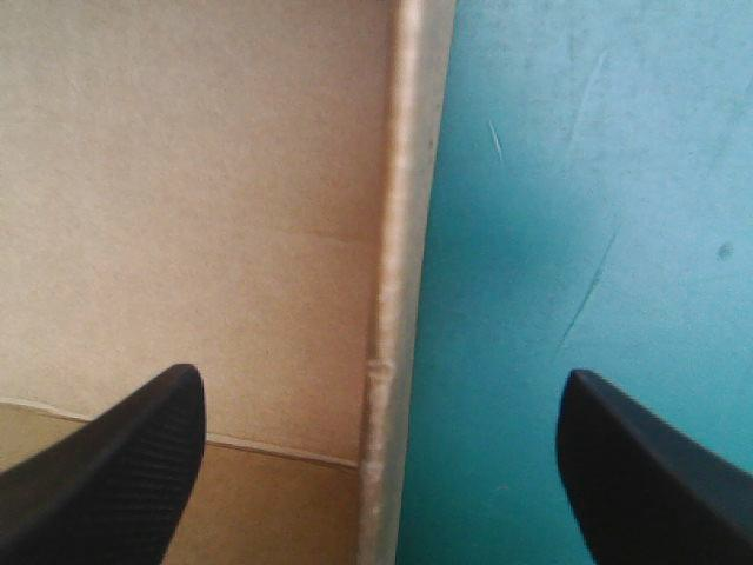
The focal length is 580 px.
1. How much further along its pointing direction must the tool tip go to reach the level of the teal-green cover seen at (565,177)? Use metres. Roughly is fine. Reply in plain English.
About 0.07 metres, forward only.
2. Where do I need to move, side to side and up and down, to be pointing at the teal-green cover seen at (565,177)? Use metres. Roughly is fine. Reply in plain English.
Slide 0.06 metres to the right and 0.03 metres up.
